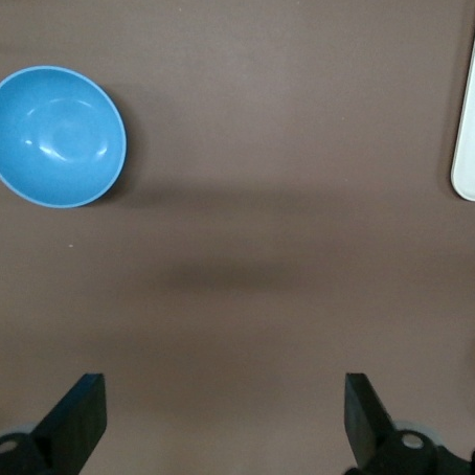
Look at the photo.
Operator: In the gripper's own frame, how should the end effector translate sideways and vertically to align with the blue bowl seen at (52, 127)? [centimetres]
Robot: You'd move 19.9 cm to the left and 14.5 cm up.
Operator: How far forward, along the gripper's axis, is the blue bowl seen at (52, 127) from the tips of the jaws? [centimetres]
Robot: Around 27.0 cm to go.
